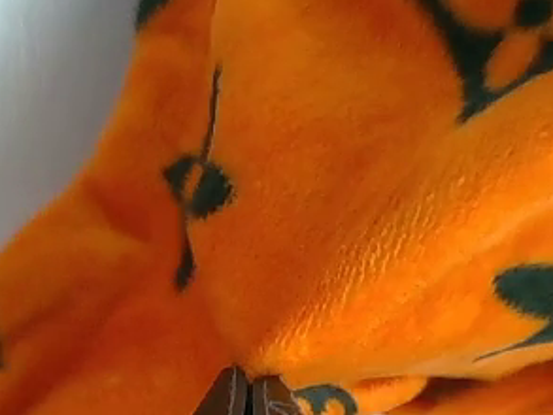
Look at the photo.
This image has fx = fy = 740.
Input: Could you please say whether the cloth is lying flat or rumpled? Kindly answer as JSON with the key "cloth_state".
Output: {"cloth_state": "rumpled"}
Input: depth of the orange fabric located at (444, 168)
A rough figure will do. Say it as you would aloud.
Output: One hundred sixty-three millimetres.
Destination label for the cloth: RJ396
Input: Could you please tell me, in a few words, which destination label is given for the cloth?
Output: The label is RJ396.
Input: Estimate how far from the lens the spot at pixel (127, 361) is. A rough figure will do. Say it as you would aloud.
Output: One hundred eighty-two millimetres.
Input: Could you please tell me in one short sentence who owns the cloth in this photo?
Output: I'm sorry, but the photo can't tell me who owns the cloth.
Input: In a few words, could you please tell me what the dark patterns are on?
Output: They are on the orange fabric.
